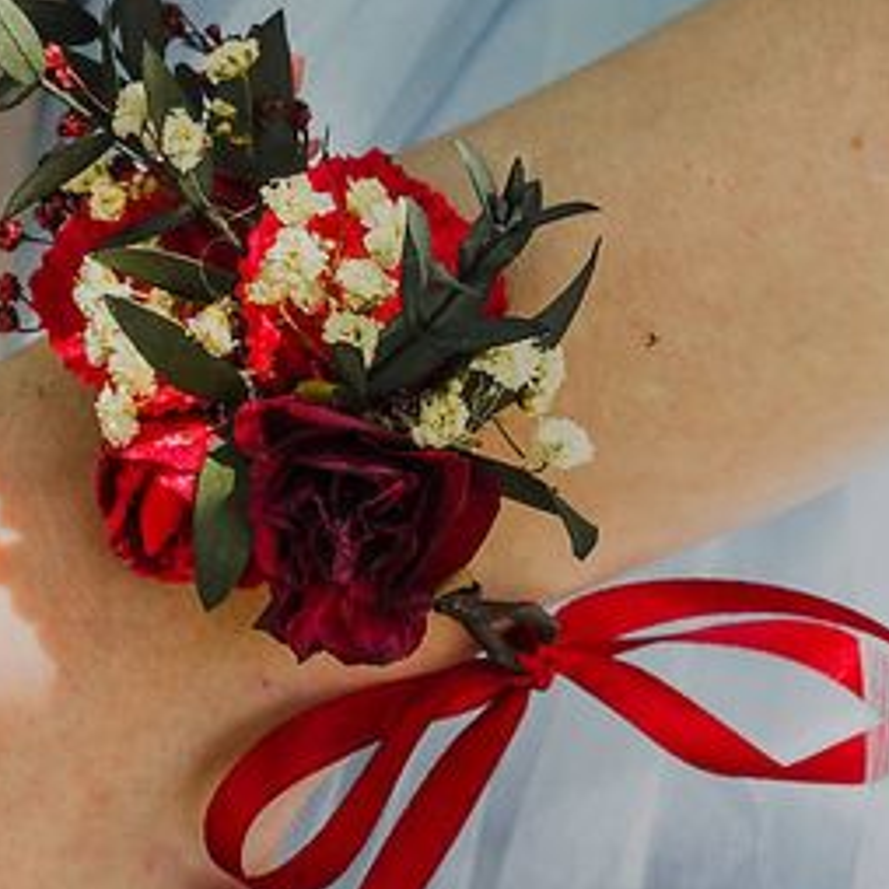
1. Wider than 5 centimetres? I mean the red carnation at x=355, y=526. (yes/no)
No
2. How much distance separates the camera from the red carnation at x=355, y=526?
The red carnation at x=355, y=526 sits about 52.2 centimetres away.
